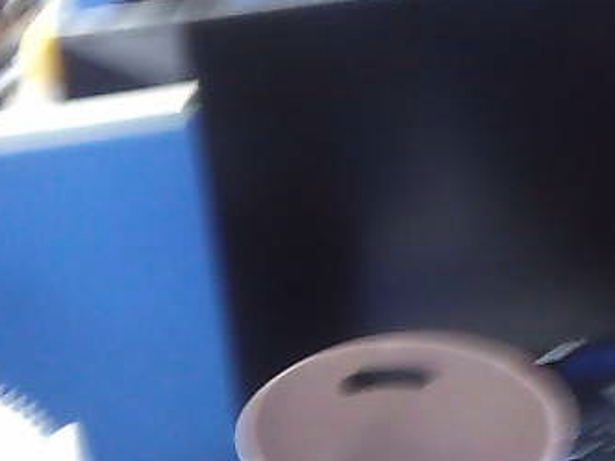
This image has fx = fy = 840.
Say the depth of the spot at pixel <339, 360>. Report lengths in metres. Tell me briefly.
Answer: Maybe 0.618 m.
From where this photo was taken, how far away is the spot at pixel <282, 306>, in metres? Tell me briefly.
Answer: Approximately 0.710 m.
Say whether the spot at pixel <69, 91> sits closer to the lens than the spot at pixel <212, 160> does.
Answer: No
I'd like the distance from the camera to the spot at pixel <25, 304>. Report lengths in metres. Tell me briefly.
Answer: 0.815 m.
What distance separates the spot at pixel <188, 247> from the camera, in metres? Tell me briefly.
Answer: Somewhere near 0.827 m.
